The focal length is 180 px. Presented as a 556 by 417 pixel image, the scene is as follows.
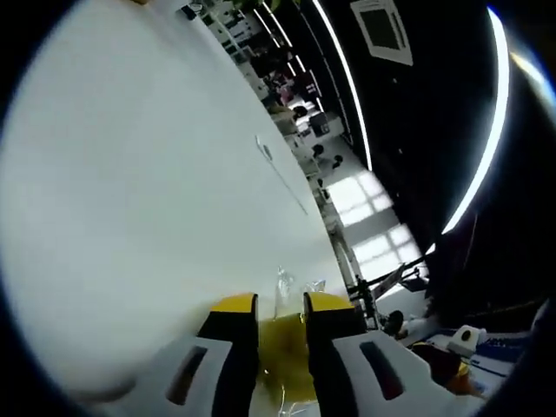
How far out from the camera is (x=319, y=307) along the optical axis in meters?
0.086

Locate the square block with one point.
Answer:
[282, 365]

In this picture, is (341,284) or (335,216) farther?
(335,216)

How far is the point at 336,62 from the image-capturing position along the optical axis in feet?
11.967

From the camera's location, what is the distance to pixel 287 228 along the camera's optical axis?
310 millimetres

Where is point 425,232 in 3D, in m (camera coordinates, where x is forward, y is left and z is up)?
(3.474, -3.519, -0.578)

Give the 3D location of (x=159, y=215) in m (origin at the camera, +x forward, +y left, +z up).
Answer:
(0.084, 0.066, -0.003)

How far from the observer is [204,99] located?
19.6 cm

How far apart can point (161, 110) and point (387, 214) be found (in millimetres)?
5626

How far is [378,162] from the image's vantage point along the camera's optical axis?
4826mm

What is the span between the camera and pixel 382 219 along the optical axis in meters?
4.726

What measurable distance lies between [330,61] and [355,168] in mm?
3616

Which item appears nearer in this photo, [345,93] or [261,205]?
[261,205]

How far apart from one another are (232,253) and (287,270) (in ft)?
0.364

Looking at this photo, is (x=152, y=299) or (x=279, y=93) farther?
(x=279, y=93)

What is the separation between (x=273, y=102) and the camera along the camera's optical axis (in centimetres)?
281.2

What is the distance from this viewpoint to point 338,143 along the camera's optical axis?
6.485 metres

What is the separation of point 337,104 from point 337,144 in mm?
1557
